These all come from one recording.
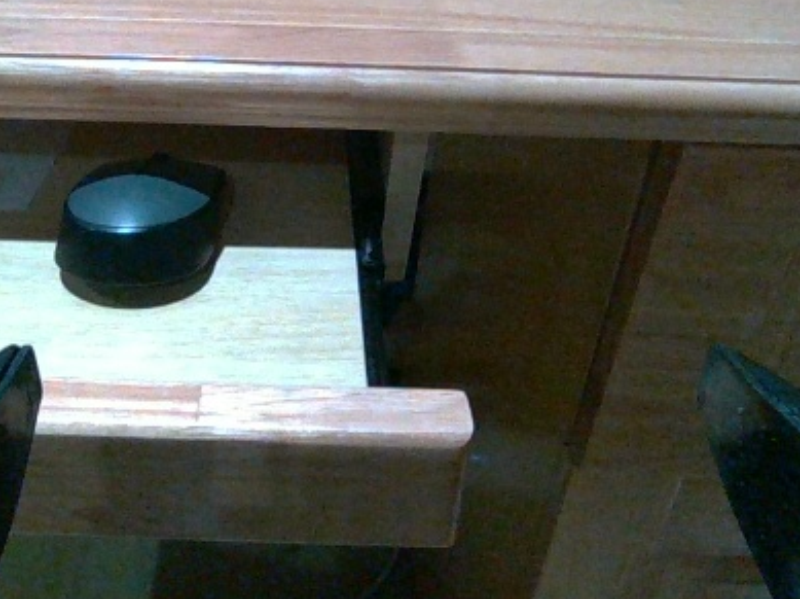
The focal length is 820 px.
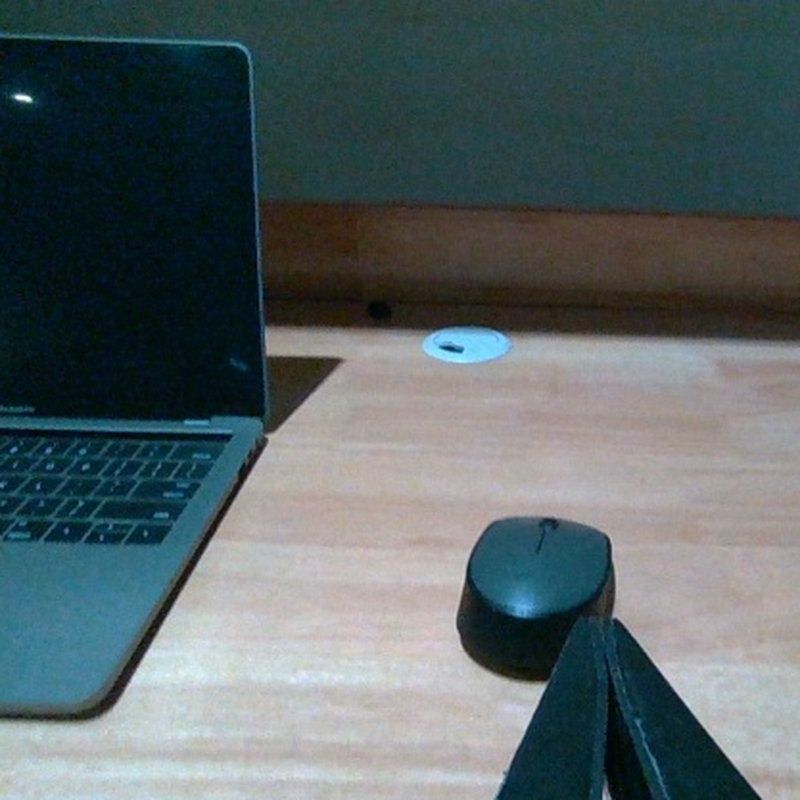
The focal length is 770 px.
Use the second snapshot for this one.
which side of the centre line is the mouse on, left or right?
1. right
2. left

1

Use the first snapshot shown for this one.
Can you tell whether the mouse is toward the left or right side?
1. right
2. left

2

